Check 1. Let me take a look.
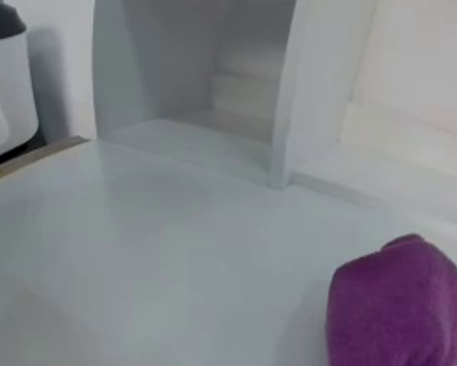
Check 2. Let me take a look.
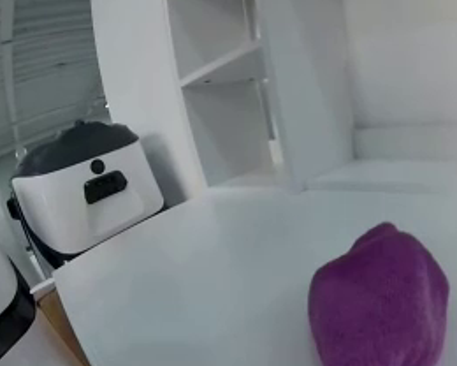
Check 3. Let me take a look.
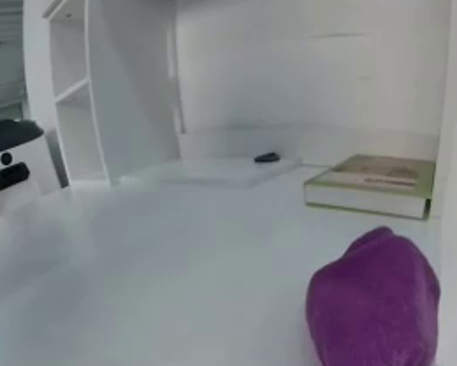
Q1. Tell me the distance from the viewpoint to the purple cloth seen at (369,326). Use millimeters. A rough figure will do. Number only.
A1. 79

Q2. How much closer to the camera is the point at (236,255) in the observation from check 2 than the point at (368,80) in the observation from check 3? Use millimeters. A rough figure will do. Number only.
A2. 190

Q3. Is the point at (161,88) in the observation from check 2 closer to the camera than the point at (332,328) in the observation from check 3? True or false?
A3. False.

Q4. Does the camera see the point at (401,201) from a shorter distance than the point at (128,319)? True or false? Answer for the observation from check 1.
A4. False.

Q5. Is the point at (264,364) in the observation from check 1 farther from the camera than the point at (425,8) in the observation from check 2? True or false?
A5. False.

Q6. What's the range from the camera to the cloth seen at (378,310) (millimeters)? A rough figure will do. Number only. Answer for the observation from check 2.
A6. 82

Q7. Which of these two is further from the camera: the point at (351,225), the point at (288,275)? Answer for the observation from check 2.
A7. point at (351,225)

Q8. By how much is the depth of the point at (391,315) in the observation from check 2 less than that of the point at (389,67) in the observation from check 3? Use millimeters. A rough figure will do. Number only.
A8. 367

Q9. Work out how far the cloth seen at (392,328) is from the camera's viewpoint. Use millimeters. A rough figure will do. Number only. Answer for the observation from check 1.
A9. 74

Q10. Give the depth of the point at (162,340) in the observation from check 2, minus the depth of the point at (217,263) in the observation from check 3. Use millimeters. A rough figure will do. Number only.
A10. -53

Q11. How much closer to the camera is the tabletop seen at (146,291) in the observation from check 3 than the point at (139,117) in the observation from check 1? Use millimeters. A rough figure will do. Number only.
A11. 215

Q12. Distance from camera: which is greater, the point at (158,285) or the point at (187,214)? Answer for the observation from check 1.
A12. point at (187,214)

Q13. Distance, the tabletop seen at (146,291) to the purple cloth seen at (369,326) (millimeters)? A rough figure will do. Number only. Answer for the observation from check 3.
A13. 193

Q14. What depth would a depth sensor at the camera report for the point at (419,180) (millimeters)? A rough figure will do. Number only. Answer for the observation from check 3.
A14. 290

